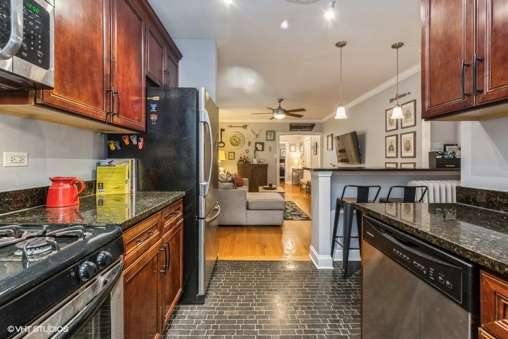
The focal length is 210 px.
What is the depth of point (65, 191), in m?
1.143
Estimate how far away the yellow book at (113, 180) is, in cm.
160.0
